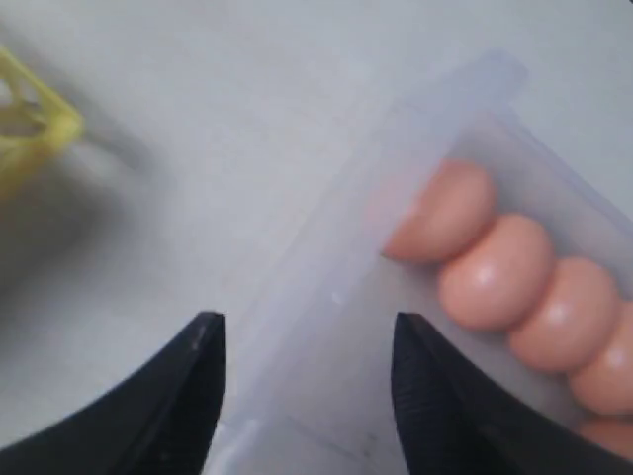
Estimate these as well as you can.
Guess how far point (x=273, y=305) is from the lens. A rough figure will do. 9 inches.
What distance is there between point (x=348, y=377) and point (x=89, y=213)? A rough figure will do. 5 inches.
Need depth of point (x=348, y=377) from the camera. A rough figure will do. 9 inches.
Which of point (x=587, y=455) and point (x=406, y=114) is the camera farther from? Point (x=406, y=114).
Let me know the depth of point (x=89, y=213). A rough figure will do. 8 inches.
